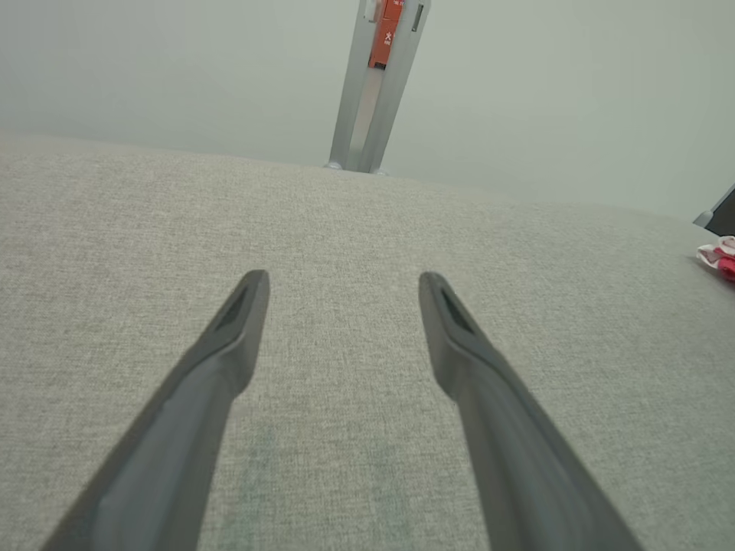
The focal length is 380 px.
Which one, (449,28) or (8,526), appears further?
(449,28)

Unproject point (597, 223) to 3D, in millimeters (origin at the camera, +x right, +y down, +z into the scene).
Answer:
(247, -57, 421)

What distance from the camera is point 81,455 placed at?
124mm

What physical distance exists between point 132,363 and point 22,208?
0.142 meters

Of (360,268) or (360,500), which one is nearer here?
(360,500)

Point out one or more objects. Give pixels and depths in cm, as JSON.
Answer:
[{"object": "metal post", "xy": [378, 83], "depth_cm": 60.0}]

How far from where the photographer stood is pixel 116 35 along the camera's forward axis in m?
0.457

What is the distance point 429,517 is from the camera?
14.5cm

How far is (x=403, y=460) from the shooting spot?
0.515ft

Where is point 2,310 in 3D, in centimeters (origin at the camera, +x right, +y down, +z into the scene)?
(-16.7, 1.6, 15.2)

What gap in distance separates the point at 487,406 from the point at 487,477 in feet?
0.040

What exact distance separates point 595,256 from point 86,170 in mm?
418

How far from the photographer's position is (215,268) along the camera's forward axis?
206 millimetres

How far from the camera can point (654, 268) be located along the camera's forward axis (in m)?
0.359

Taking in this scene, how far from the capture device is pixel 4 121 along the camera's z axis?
483 mm

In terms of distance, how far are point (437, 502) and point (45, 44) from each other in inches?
26.72

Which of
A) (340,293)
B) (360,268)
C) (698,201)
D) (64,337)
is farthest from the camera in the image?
(698,201)

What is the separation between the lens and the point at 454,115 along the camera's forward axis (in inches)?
25.73
